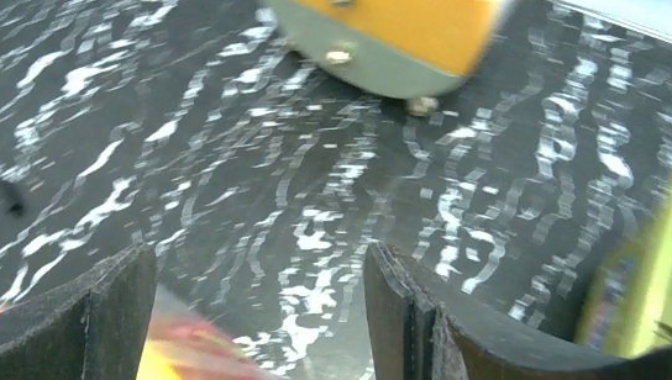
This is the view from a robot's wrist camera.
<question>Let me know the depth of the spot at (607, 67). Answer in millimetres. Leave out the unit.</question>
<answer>576</answer>
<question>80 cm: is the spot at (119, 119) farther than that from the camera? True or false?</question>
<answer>False</answer>
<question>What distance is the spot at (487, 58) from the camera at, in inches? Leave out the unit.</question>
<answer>22.8</answer>
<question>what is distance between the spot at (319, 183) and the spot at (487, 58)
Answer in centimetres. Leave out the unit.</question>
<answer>23.1</answer>
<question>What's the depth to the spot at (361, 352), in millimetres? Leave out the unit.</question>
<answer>437</answer>
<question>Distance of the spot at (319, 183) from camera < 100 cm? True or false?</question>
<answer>True</answer>
